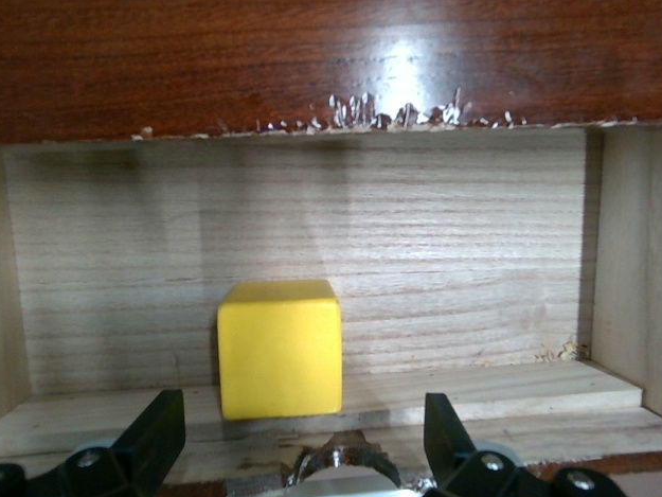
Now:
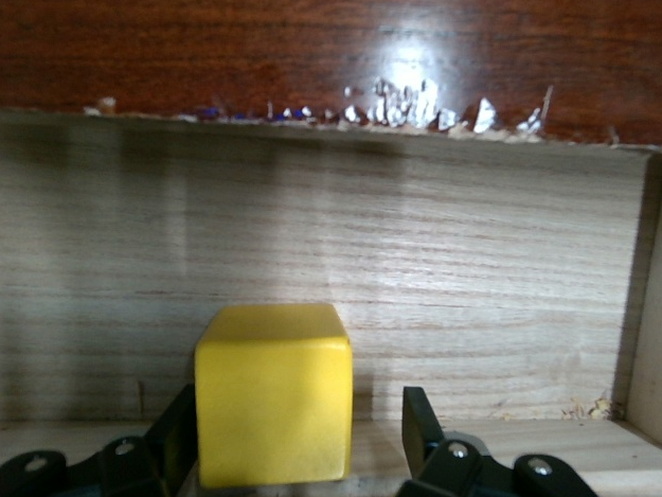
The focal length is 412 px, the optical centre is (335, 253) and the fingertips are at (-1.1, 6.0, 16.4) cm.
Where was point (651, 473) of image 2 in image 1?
[604, 394]
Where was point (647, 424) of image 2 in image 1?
[606, 359]
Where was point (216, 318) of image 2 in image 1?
[230, 292]
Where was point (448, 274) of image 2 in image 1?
[424, 245]
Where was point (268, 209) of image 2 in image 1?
[268, 203]
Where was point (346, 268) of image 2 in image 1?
[337, 247]
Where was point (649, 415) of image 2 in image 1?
[608, 352]
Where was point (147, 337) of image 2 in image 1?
[178, 316]
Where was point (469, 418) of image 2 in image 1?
[454, 366]
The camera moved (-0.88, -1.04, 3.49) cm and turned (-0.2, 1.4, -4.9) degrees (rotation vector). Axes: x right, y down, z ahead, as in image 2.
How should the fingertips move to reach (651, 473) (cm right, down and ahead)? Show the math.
Same point in image 1: (604, 394)
Lens distortion: small
Corrected for the turn = (604, 394) rotated by (0.2, -1.4, 4.9) degrees = (577, 412)
Disparity in x = 577 - 651 = -74 px
Pixels from centre = 577 - 335 = 242 px
Depth = (focal length · move right - pixels from centre · move ahead) / disparity = (412 · (-0.88) - 242 · 3.49) / (-74) = (-362.56 - 844.58) / (-74) = -1207.14 / (-74) = 16.3 cm
Right of the camera = (x - centre x) · depth / focal length = (651 - 335) · 16.3 / 412 = 12.5 cm
Down from the camera = (y - centre y) · depth / focal length = (473 - 253) · 16.3 / 412 = 8.7 cm
Offset = (right, down, depth) - fingertips = (12.5, 8.7, 16.3) - (-1.1, 6.0, 16.4) = (13.6, 2.7, -0.1) cm
Between the fingers? no
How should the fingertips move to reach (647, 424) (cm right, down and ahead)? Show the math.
Same point in image 1: (606, 359)
Lens distortion: small
Corrected for the turn = (606, 359) rotated by (0.2, -1.4, 4.9) degrees = (582, 378)
Disparity in x = 582 - 647 = -65 px
Pixels from centre = 582 - 335 = 247 px
Depth = (focal length · move right - pixels from centre · move ahead) / disparity = (412 · (-0.88) - 247 · 3.49) / (-65) = (-362.56 - 862.03) / (-65) = -1224.59 / (-65) = 18.8 cm
Right of the camera ≈ 14.5 cm
Down from the camera ≈ 7.9 cm
Offset = (right, down, depth) - fingertips = (14.5, 7.9, 18.8) - (-1.1, 6.0, 16.4) = (15.6, 1.9, 2.4) cm
Between the fingers? no
